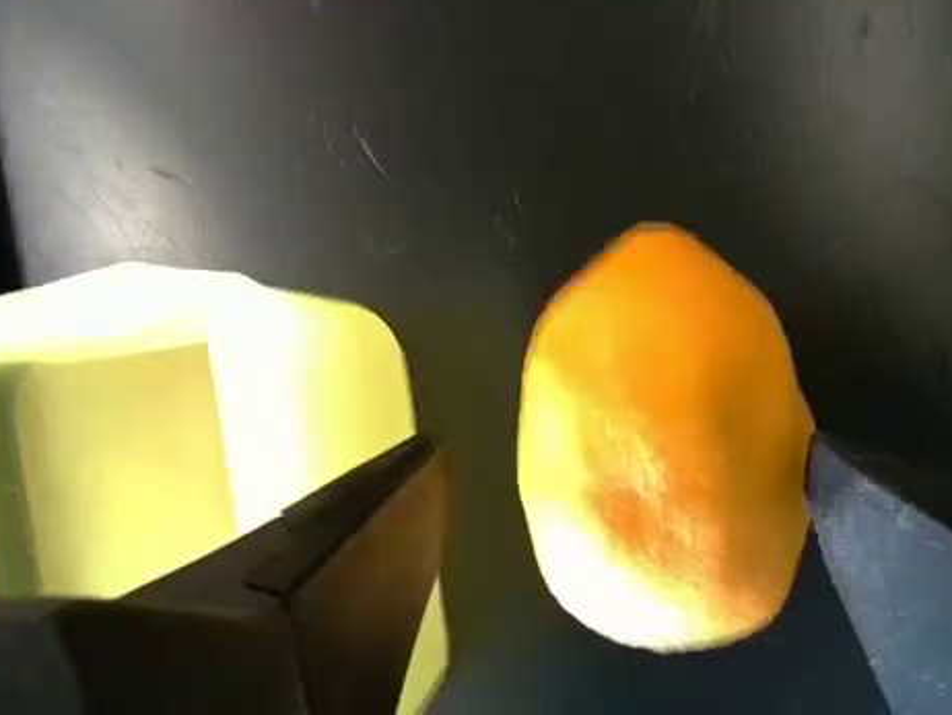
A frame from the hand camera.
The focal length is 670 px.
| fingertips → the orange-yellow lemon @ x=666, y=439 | 7 mm |
